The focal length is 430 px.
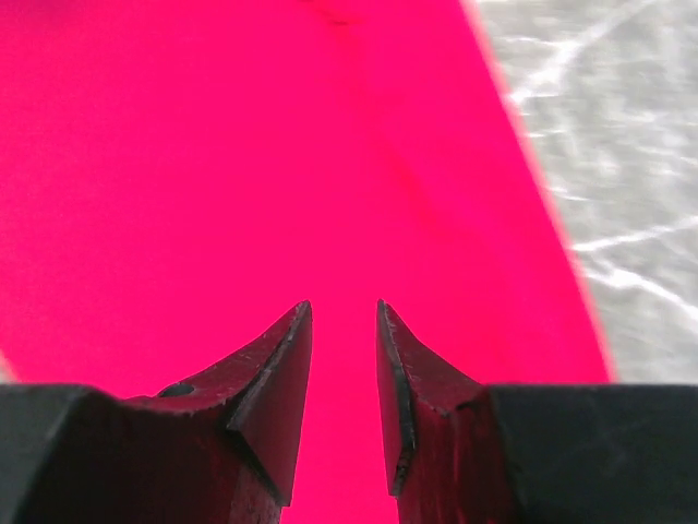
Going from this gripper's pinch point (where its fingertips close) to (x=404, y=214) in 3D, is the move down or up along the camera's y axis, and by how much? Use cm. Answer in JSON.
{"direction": "up", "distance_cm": 4.7}

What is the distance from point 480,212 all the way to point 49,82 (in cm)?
28.1

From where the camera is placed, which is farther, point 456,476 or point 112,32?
point 112,32

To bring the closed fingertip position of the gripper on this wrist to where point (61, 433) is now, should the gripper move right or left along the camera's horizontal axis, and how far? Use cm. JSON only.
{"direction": "left", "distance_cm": 1.7}

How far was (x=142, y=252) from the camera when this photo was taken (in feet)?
0.904

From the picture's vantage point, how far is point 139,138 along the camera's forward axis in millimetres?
268

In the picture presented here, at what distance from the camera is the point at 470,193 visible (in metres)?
0.273

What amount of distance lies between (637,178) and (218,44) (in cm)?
28.2

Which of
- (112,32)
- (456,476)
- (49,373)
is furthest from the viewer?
(49,373)

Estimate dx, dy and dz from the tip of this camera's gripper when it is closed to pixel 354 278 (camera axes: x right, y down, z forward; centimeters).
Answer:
(0.4, -0.6, 13.0)

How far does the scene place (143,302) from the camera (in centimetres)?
27.9

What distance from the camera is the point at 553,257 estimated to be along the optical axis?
0.278 meters

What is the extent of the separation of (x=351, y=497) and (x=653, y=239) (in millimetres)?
269

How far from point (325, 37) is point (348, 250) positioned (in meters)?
0.132

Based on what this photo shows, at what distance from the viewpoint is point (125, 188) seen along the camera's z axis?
0.890ft

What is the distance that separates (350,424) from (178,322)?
13.3cm

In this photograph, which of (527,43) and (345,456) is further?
(345,456)

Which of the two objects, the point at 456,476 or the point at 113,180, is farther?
the point at 113,180

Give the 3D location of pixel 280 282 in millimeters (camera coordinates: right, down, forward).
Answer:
(-50, 14, 279)

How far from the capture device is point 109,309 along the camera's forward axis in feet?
0.916

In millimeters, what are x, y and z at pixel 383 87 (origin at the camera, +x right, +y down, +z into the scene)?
(16, -106, 265)

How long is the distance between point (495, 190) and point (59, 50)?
0.285 m

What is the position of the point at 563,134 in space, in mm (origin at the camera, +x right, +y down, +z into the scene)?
(133, -81, 276)

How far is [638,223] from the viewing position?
283 mm

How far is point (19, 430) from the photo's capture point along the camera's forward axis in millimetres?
32

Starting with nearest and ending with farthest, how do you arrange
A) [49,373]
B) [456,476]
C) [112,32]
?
1. [456,476]
2. [112,32]
3. [49,373]

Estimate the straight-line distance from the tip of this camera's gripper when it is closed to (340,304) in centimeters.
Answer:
13.2
